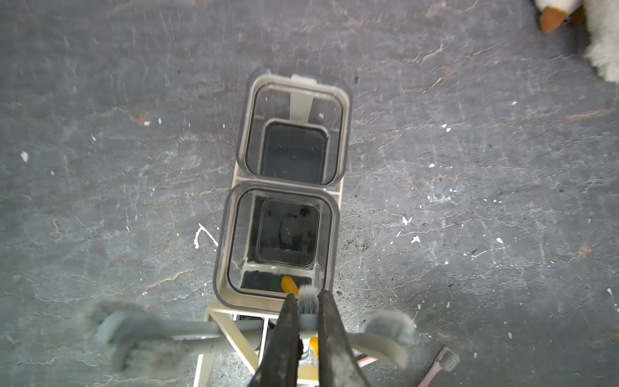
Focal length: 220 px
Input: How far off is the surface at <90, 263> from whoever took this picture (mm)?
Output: 231 mm
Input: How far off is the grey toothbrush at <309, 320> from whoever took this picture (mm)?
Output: 89 mm
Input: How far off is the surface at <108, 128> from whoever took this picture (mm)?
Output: 248 mm
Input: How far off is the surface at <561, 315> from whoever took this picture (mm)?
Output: 269 mm
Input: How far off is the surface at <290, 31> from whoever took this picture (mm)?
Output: 280 mm
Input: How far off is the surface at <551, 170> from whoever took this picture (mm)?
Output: 289 mm
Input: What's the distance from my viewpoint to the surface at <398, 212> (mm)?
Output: 265 mm
